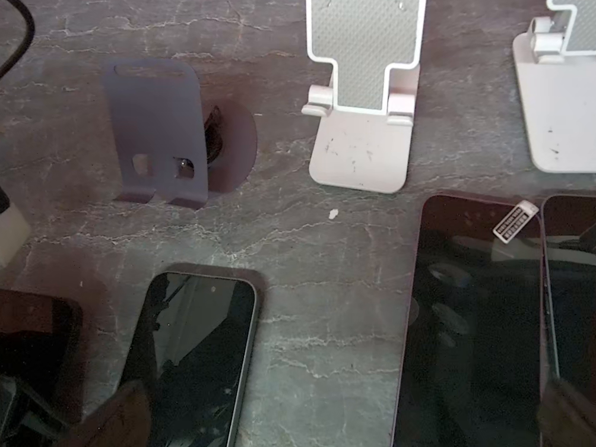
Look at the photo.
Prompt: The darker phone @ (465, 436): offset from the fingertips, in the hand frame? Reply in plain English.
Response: Head 6.3 cm to the right, 10.7 cm down and 6.3 cm forward.

